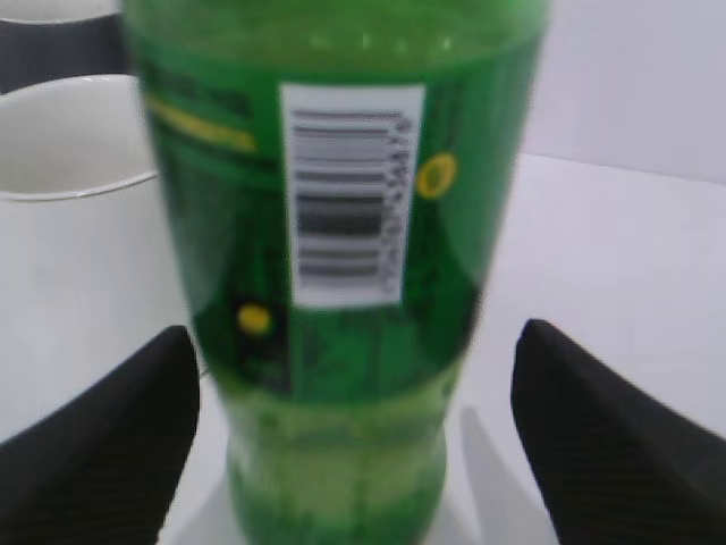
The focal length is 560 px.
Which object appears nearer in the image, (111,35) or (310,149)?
(310,149)

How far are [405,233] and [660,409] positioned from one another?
4.8 cm

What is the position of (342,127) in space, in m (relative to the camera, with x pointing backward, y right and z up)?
(-0.066, -0.003, 0.015)

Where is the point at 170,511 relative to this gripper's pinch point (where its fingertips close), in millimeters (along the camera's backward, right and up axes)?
(-19, -47, -39)

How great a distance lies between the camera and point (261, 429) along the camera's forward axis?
0.104 m

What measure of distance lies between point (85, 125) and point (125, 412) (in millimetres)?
157

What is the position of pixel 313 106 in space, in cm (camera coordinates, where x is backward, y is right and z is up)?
(-6.4, -0.6, 1.7)

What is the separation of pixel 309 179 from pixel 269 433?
0.056 m

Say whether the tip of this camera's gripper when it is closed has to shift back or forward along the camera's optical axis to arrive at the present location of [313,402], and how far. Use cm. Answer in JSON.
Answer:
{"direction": "back", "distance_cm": 2.7}

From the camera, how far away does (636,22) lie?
28.0 cm

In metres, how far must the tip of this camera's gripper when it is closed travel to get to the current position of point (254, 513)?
0.045

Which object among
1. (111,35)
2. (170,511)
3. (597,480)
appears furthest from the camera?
(111,35)

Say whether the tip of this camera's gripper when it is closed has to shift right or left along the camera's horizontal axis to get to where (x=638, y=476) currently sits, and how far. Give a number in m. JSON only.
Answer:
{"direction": "right", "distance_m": 0.037}

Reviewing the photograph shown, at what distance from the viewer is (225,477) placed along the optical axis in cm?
14.6

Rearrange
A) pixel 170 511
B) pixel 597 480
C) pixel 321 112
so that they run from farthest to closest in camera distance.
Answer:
1. pixel 170 511
2. pixel 597 480
3. pixel 321 112

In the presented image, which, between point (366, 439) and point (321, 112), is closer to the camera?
point (321, 112)

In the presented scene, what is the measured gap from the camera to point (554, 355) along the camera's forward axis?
0.332 feet

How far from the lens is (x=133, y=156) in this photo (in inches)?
8.63

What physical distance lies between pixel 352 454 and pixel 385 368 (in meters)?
0.025

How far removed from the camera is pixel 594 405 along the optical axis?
3.40 inches

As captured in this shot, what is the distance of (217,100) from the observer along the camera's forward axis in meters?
0.066

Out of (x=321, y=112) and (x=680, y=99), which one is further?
(x=680, y=99)

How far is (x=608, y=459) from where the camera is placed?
8.2 centimetres

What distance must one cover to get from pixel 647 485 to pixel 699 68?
27.7 cm

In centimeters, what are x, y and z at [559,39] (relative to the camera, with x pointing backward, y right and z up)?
(-29.6, 10.2, 11.2)

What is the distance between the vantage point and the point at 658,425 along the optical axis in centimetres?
8.0

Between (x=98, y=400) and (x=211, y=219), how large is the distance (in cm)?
3.6
